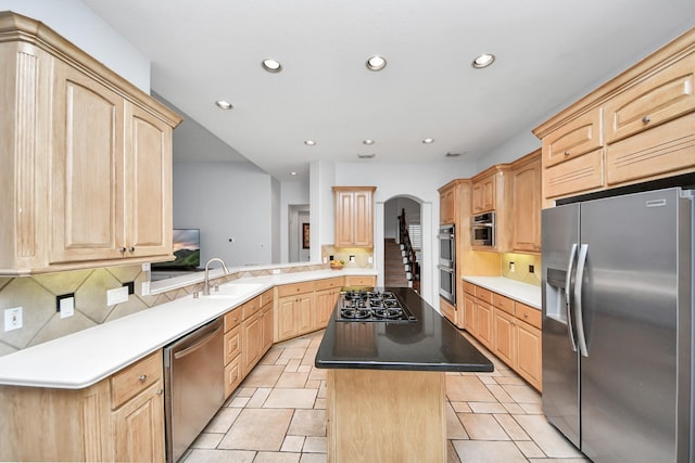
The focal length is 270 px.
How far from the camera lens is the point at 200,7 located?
5.29 feet

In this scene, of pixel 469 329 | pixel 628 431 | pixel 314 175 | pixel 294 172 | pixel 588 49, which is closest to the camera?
pixel 628 431

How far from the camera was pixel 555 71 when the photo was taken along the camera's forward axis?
2256 millimetres

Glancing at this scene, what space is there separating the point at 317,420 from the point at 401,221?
7.15 metres

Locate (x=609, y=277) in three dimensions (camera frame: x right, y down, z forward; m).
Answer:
(1.51, 0.26, 1.55)

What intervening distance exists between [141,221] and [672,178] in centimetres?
298

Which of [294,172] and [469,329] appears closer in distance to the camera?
[469,329]

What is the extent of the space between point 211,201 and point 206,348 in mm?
5206

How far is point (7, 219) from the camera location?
3.69 ft

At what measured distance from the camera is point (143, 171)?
1.73 m

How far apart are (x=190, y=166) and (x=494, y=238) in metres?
6.53

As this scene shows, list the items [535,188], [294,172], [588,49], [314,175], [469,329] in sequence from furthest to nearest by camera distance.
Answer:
[294,172], [314,175], [469,329], [535,188], [588,49]

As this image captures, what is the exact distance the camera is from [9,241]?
3.69ft

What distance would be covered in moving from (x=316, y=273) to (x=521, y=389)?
2960 mm

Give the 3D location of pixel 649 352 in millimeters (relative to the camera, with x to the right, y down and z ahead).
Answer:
(1525, 613, 1360)

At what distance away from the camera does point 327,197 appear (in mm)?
4910

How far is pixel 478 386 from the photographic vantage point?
2.69m

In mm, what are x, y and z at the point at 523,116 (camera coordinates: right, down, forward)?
(2061, -1344, 3150)

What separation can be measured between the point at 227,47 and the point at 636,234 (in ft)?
9.19

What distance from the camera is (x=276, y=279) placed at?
3859 mm

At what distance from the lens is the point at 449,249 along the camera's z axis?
4367mm

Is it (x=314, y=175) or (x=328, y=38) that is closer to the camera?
(x=328, y=38)

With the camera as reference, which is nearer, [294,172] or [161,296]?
[161,296]
